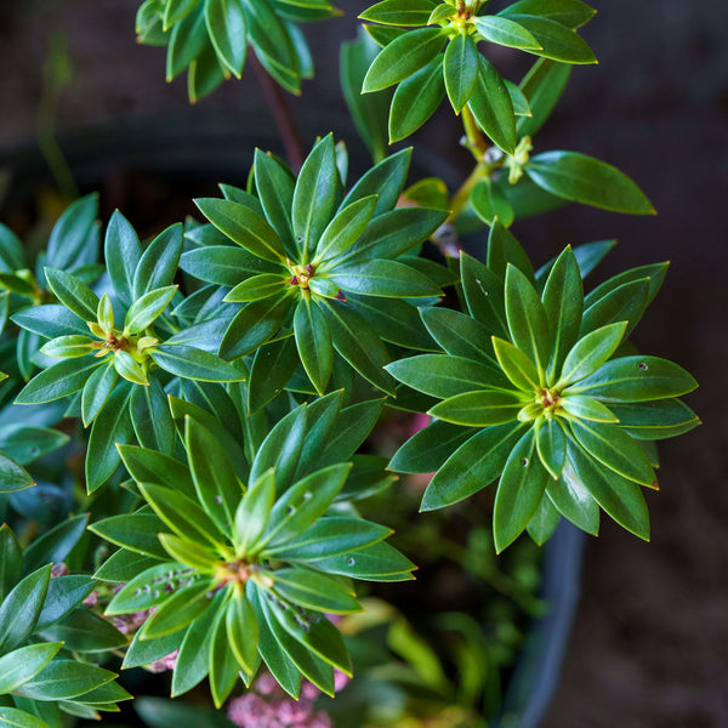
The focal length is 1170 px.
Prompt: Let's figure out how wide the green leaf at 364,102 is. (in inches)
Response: 0.8 in wide.

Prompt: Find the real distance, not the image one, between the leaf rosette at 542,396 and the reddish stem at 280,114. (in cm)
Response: Around 23.2 cm.

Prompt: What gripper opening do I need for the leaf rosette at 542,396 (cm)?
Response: My estimate is 11.6 cm.

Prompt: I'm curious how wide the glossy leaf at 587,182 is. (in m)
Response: Just about 0.020 m.

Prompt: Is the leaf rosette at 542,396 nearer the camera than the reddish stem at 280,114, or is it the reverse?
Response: Pretty sure it's the leaf rosette.

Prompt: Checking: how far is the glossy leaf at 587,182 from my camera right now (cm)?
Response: The depth is 51.0 cm.

